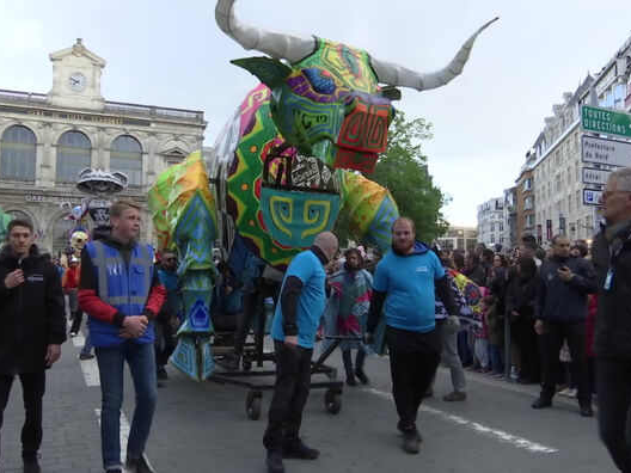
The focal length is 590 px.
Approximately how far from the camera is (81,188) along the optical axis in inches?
748

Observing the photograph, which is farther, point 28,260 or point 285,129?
point 285,129

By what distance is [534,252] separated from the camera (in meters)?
7.36

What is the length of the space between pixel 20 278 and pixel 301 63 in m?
2.71

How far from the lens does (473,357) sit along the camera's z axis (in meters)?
8.75

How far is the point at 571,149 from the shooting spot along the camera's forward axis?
4814 centimetres

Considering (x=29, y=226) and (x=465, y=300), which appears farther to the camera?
(x=465, y=300)

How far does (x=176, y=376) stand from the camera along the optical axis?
7.43 meters

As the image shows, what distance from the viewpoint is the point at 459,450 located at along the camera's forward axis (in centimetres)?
439

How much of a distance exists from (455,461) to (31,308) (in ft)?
9.84

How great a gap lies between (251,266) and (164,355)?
8.03 feet

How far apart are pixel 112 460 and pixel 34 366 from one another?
789 millimetres

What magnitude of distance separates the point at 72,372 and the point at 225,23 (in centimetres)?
527

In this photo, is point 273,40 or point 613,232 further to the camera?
point 273,40

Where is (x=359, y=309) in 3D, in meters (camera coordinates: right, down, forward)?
(0.48, 0.81, 6.61)

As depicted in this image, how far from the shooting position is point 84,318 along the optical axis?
50.5ft

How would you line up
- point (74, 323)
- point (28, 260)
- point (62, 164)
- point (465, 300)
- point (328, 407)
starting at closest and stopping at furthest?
1. point (28, 260)
2. point (328, 407)
3. point (465, 300)
4. point (74, 323)
5. point (62, 164)

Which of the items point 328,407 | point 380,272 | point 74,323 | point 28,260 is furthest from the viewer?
point 74,323

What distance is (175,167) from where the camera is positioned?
6.70 meters

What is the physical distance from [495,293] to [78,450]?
555 centimetres

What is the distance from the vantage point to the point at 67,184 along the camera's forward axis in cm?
4193

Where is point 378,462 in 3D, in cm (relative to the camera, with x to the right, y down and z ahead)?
(43, 154, 407)

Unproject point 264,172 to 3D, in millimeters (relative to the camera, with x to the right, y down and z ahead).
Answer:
(-450, -566, 5252)
